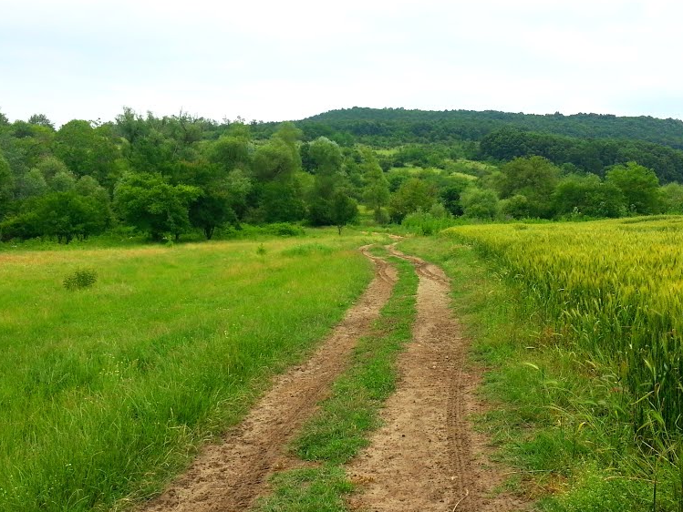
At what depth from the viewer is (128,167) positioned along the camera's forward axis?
74.3 meters

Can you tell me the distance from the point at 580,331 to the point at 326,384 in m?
3.87

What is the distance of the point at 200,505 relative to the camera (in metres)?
4.54

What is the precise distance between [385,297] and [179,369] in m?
8.33

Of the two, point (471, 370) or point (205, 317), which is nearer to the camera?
point (471, 370)

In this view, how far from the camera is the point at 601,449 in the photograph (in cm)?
463

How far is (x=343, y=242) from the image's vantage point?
3766 centimetres

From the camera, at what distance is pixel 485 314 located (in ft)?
35.8

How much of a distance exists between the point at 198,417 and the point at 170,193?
48789mm

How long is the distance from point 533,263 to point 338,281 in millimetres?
7567

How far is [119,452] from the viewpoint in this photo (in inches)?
202

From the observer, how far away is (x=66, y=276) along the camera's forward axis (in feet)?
70.8

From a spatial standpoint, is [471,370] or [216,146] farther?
[216,146]

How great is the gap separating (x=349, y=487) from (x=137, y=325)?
8972mm

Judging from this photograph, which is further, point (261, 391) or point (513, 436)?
point (261, 391)

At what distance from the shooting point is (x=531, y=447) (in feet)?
16.5

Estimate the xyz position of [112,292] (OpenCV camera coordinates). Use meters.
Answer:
(-7.52, 1.22, 17.01)

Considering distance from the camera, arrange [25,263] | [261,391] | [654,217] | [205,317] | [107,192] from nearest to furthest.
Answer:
1. [261,391]
2. [205,317]
3. [25,263]
4. [654,217]
5. [107,192]

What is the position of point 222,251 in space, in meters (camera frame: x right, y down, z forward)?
(-7.80, -0.27, 33.40)

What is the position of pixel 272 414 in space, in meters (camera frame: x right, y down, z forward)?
(-0.89, 2.07, 6.57)

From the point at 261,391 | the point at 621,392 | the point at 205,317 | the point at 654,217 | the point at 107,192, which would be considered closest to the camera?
the point at 621,392

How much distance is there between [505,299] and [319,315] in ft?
14.5

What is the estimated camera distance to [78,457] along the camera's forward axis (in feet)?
16.1
